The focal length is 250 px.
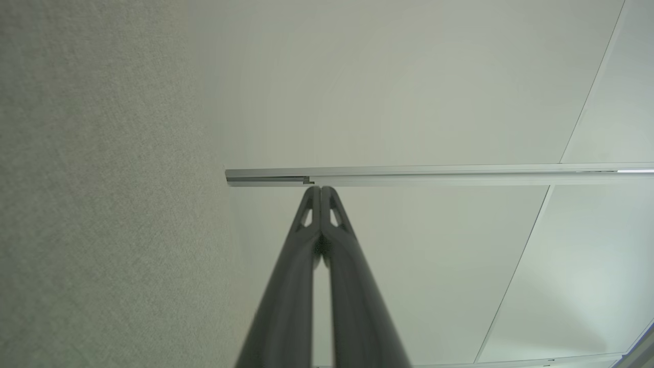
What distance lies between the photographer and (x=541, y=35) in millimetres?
589

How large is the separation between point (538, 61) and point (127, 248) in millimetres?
872

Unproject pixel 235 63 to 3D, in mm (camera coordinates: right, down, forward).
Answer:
(-228, -270, 610)

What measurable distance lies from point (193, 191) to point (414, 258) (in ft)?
2.636

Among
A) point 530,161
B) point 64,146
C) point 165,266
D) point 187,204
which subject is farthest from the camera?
point 530,161

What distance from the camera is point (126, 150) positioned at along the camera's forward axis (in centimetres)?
19.8

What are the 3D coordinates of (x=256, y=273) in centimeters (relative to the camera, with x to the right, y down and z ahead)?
(-27.2, 37.3, 94.2)

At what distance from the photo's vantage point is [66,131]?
0.488 ft

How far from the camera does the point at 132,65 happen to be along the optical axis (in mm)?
209

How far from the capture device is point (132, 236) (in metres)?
0.199

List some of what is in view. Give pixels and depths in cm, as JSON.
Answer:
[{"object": "metal rail", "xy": [434, 174], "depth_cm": 75.8}, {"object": "table", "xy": [101, 204], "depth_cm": 17.3}]

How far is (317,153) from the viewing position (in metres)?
0.723

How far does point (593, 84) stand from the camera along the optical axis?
63.7cm

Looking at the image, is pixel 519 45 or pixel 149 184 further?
pixel 519 45

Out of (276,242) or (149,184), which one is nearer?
(149,184)

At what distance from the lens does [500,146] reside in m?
0.722

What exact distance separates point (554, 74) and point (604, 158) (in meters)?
0.335

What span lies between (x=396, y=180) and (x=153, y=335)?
2.201 ft
